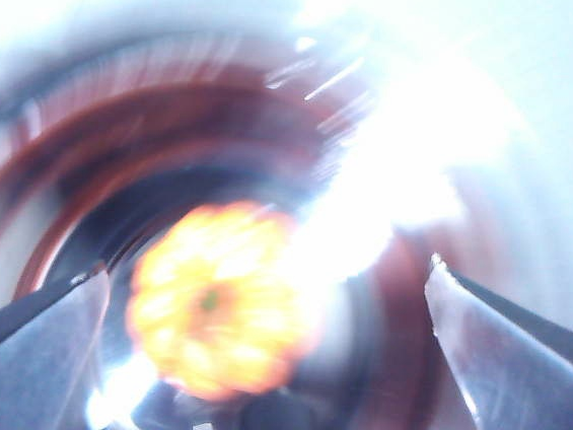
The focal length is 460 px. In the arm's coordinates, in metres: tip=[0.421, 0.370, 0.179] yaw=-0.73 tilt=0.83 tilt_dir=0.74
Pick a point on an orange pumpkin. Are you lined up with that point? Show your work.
Orange pumpkin: at (209, 313)
Going straight down, the gripper lands at: (252, 308)
Error right in the picture: about -0.016 m
Error up in the picture: about -0.002 m
Picture right, in the arm's axes = (cos(yaw), sin(yaw)) = (cos(-0.73), sin(-0.73)) = (0.745, -0.667)
Picture up, in the arm's axes = (-sin(yaw), cos(yaw)) = (0.667, 0.745)
Move = error right * picture right + error up * picture up = -0.016 * (0.745, -0.667) + (-0.002) * (0.667, 0.745) = (-0.013, 0.009) m
Goal = tip + move = (0.421, 0.370) + (-0.013, 0.009) = (0.408, 0.379) m
Distance to move = sqrt((-0.013)^2 + 0.009^2) = 0.016 m
Lined up (within 0.02 m)? 0.016 < 0.02, so yes
